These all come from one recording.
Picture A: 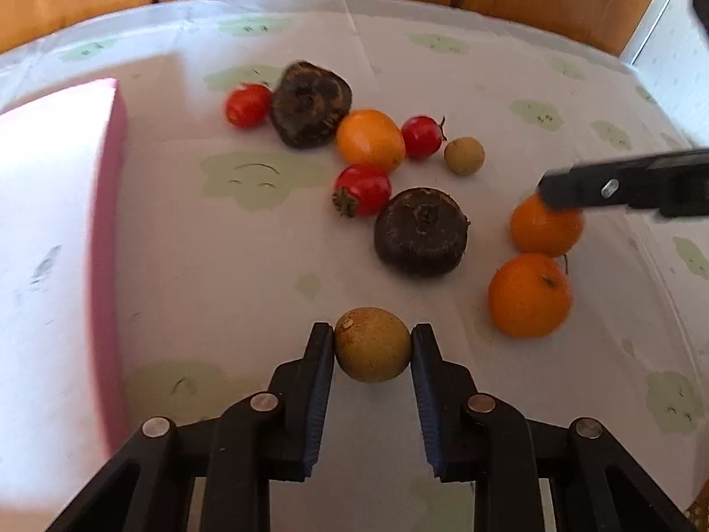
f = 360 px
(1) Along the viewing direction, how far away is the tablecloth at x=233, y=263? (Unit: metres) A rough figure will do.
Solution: 0.15 m
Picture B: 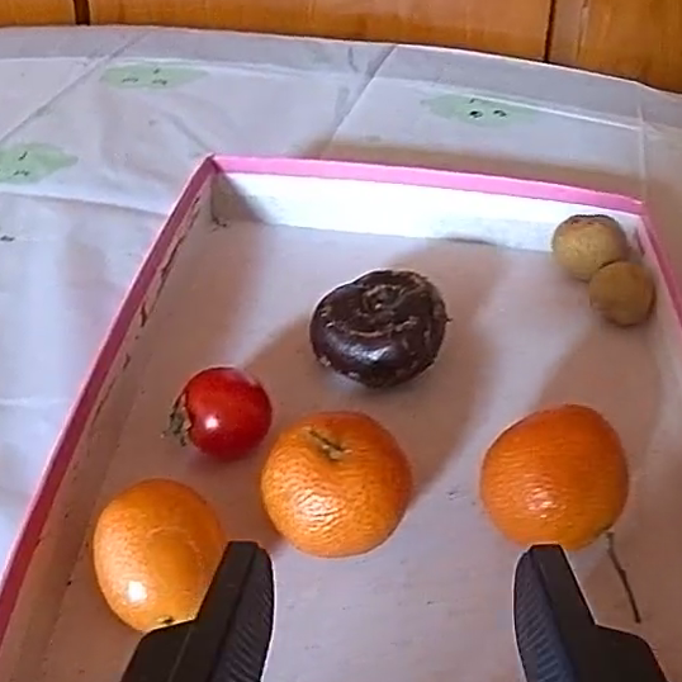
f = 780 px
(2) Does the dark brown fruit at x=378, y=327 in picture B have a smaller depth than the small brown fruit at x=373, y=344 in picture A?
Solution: no
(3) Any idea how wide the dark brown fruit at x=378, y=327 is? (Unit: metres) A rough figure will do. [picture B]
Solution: 0.04 m
